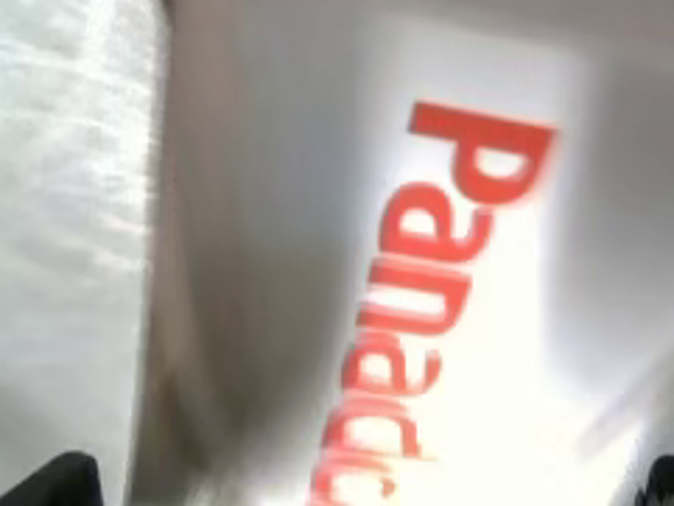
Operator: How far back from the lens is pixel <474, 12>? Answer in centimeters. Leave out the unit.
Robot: 6.4
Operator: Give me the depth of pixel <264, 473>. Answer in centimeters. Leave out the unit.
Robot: 8.9
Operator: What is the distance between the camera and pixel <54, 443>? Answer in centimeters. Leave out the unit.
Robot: 13.2
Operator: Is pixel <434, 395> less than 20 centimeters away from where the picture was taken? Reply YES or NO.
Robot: YES.
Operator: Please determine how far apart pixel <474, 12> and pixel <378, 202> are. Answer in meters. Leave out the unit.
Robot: 0.017
